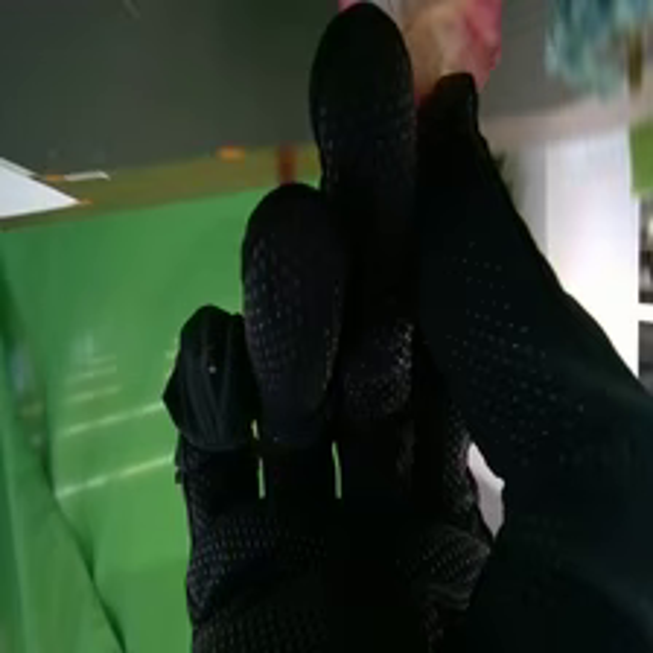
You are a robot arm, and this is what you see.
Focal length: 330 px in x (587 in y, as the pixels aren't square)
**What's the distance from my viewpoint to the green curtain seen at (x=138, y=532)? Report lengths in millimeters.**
1094 mm.

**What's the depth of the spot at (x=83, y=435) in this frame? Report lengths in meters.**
It's about 1.051 m away.

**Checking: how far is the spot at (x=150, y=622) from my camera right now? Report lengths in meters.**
The depth is 1.118 m.

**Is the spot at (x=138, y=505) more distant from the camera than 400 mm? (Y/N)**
Y

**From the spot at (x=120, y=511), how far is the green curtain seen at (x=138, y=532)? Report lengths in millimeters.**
Somewhere around 67 mm.

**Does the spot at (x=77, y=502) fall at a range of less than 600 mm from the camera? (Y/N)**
N

